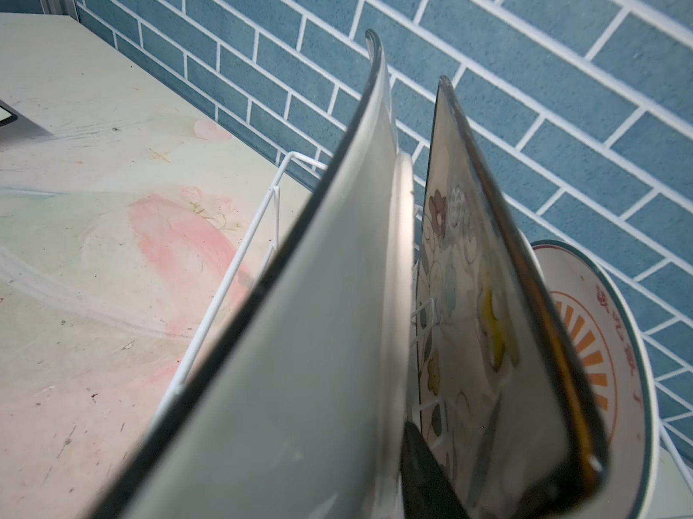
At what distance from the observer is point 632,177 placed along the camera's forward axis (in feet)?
0.917

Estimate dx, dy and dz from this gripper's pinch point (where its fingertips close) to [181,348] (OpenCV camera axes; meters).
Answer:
(-0.136, 0.014, 0.147)

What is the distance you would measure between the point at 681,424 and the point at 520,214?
0.353m

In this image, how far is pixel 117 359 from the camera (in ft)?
0.721

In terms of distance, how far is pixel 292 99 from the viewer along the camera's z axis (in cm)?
41.6

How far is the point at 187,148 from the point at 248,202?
0.376 feet

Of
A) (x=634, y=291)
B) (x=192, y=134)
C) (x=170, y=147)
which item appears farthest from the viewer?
(x=192, y=134)

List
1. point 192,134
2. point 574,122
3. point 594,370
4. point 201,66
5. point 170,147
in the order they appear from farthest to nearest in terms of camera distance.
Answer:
point 201,66 > point 192,134 > point 170,147 > point 574,122 > point 594,370

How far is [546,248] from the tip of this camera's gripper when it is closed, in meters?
0.206

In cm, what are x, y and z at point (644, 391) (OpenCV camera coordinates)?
(14.0, 5.8, 13.1)

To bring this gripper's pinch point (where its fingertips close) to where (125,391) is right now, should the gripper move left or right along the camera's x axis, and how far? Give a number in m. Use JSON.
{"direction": "left", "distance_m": 0.159}

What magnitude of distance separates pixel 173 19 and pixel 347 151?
55.0 centimetres

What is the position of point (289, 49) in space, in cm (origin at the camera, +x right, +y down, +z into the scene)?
(-7.1, -24.8, 38.4)

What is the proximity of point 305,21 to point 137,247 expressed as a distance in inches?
11.94

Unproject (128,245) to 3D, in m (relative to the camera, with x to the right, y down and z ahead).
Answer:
(-0.203, -0.011, 0.281)

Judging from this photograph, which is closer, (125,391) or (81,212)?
(125,391)

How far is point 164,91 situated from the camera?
464 mm

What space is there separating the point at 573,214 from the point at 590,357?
0.193 m

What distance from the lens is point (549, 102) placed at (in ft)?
0.934

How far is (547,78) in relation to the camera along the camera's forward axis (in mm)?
278

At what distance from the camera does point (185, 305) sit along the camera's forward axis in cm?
26.3

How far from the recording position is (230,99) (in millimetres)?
465

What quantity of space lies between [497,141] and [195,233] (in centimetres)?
33.8

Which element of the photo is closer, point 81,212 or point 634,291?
point 81,212

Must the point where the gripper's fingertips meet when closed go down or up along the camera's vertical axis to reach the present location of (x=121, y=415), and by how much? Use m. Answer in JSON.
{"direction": "down", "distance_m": 0.045}

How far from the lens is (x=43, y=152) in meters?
0.317

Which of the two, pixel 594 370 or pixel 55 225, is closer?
pixel 594 370
